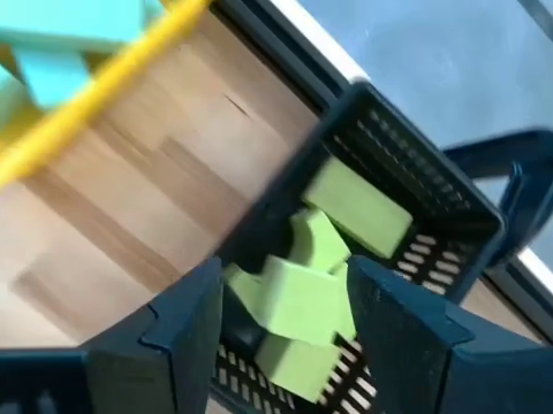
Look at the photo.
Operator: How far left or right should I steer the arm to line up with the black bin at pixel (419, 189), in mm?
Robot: Roughly 83 mm right.
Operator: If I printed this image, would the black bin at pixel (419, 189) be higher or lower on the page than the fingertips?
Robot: The black bin at pixel (419, 189) is higher in the image.
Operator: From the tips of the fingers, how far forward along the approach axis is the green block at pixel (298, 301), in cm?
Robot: 3.8 cm from the fingertips.
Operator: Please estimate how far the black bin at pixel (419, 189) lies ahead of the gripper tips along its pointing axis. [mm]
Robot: Approx. 105 mm.
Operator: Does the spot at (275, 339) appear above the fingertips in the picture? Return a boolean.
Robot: False.
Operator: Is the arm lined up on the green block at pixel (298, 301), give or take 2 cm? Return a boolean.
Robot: false
